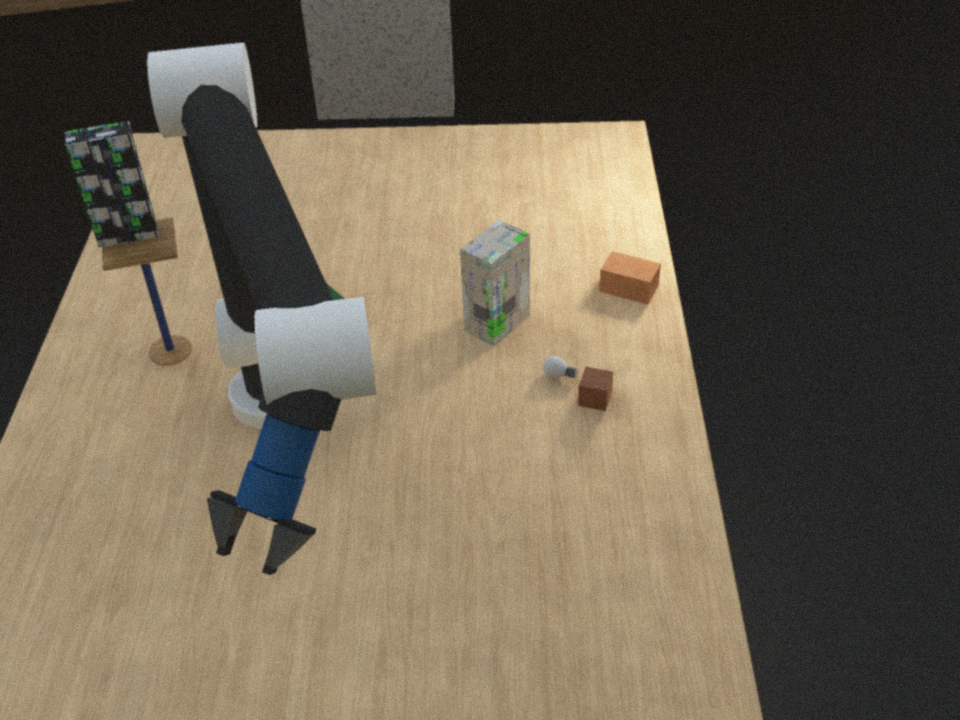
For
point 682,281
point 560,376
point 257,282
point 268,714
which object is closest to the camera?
point 257,282

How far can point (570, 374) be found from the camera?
1.725m

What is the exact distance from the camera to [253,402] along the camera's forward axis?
167.7 centimetres

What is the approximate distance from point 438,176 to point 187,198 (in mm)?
476

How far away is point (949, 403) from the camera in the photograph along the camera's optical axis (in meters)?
2.608

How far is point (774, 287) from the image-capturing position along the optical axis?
2.934 metres

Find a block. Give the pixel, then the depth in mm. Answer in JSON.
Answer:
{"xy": [595, 388], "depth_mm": 1666}

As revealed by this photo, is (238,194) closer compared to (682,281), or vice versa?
(238,194)

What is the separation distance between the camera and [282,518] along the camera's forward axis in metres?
1.120

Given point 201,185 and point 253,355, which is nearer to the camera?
point 201,185

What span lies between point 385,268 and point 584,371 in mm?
453

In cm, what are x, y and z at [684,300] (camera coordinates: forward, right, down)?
(290.6, 52.5, -15.3)

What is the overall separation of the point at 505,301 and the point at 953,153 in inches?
85.29

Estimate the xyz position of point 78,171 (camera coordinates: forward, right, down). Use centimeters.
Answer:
(157.0, -55.7, -26.2)

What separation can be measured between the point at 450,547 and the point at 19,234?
7.217 feet

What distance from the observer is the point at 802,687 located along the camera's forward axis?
2085mm

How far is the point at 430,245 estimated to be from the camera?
2.006m

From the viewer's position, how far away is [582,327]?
6.010 feet
